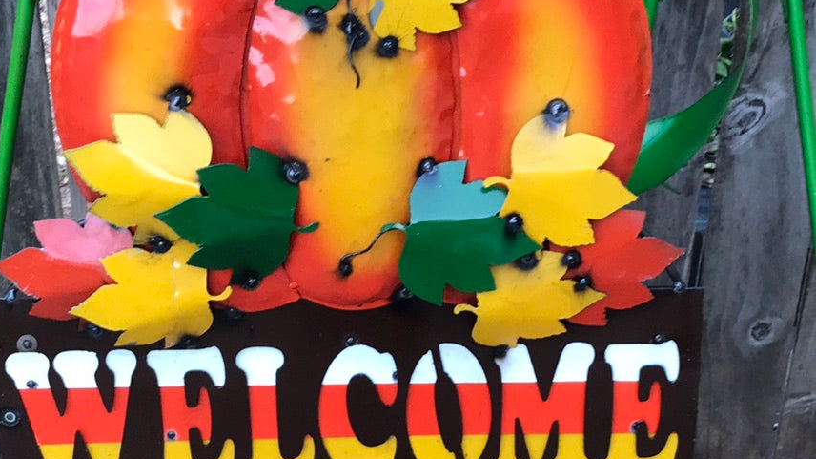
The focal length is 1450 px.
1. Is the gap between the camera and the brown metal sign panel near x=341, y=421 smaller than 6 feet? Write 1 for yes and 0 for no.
1
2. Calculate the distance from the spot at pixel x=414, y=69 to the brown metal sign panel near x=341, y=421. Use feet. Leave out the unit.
1.0
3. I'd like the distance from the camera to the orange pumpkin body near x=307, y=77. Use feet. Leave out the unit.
3.6
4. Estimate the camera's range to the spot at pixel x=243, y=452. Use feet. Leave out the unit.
4.1
